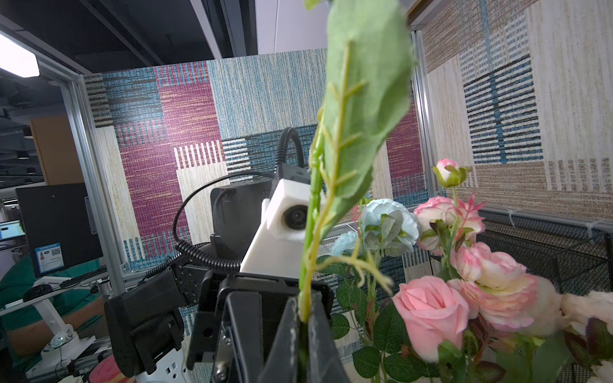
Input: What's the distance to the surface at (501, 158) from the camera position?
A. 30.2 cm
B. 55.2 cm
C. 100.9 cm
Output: B. 55.2 cm
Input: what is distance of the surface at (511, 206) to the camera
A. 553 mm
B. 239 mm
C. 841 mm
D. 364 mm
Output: A. 553 mm
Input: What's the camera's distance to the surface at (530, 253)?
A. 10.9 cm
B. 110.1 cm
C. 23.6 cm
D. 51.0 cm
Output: D. 51.0 cm
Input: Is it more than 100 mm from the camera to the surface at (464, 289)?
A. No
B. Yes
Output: B. Yes
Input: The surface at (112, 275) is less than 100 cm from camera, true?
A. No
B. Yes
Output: B. Yes
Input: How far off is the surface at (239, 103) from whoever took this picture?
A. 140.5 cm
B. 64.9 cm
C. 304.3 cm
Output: B. 64.9 cm
